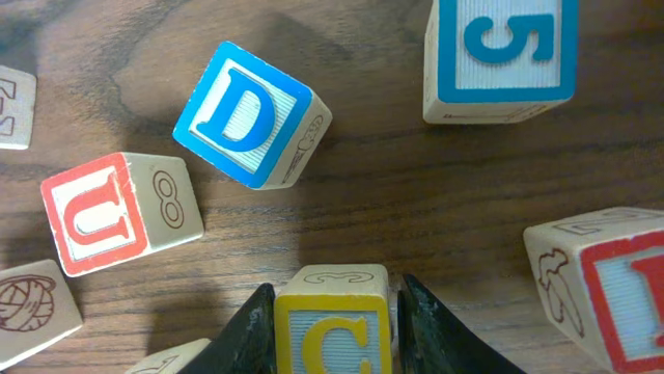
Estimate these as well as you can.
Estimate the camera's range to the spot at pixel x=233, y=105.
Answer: 3.5 in.
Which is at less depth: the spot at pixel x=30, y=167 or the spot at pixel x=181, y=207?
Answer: The spot at pixel x=181, y=207.
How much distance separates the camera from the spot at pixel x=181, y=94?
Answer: 4.9 in.
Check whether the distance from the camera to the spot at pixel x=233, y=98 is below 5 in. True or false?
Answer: True.
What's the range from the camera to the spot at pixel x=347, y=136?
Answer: 4.5 in.
